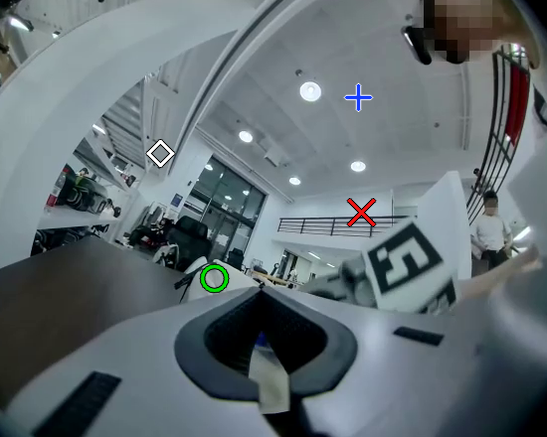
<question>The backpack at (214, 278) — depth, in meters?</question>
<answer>I'd estimate 0.29 m.</answer>
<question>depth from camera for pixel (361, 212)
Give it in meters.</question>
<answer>It's 5.31 m away.</answer>
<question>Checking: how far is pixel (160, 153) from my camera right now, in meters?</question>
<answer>That's 3.16 m.</answer>
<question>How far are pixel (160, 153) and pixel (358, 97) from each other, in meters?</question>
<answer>My estimate is 5.75 m.</answer>
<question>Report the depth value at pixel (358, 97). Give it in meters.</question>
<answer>That's 3.26 m.</answer>
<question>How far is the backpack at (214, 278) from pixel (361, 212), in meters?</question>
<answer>My estimate is 6.11 m.</answer>
